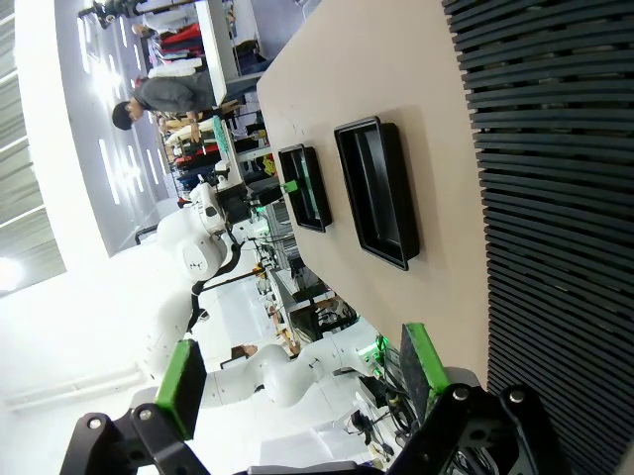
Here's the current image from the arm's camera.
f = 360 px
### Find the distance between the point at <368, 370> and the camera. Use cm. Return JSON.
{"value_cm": 113.1}

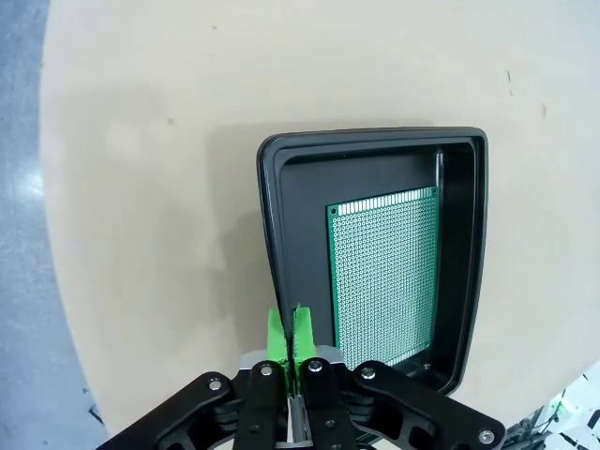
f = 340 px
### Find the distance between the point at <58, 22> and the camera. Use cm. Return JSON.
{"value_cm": 12.5}

